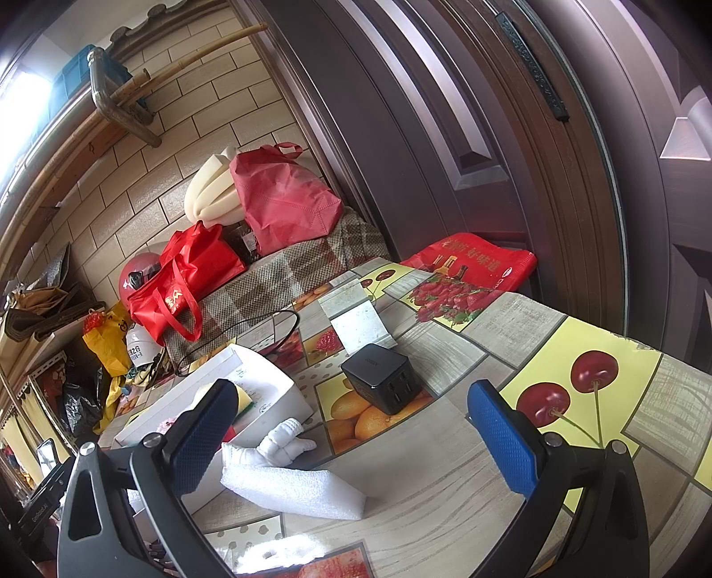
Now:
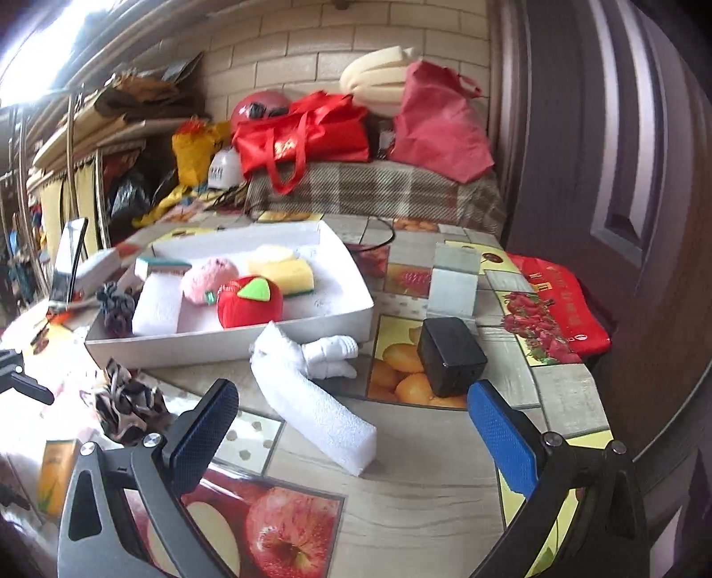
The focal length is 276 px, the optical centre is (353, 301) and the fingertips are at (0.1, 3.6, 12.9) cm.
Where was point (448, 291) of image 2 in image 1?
[357, 329]
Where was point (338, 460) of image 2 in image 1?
[337, 516]
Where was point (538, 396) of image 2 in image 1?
[480, 349]
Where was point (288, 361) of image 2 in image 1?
[252, 465]
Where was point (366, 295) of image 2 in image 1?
[284, 380]
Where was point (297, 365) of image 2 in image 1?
[260, 464]
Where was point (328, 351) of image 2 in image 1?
[276, 439]
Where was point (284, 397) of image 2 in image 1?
[266, 494]
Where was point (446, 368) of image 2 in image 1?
[376, 389]
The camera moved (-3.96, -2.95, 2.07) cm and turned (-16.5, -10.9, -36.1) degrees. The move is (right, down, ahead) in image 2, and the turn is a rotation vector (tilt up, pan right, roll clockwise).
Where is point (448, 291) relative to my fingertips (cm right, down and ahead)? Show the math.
In image 1: (357, 329)
Lens distortion: too large to triangulate
Depth by eye ~ 30.6 cm
Right of the camera ~ 11.0 cm
Down from the camera ~ -1.2 cm
From the fingertips = (right, down, depth) - fingertips = (11.0, -1.2, 30.6) - (0.1, 3.6, 12.9) = (10.9, -4.8, 17.7) cm
Would closing now pinch that exact spot? no
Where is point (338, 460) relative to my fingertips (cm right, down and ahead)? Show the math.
In image 1: (337, 516)
Lens distortion: too large to triangulate
Depth by eye ~ 14.6 cm
Right of the camera ~ -0.9 cm
Down from the camera ~ 9.6 cm
From the fingertips = (right, down, depth) - fingertips = (-0.9, 9.6, 14.6) - (0.1, 3.6, 12.9) = (-1.0, 6.0, 1.7) cm
Would closing now pinch that exact spot? no
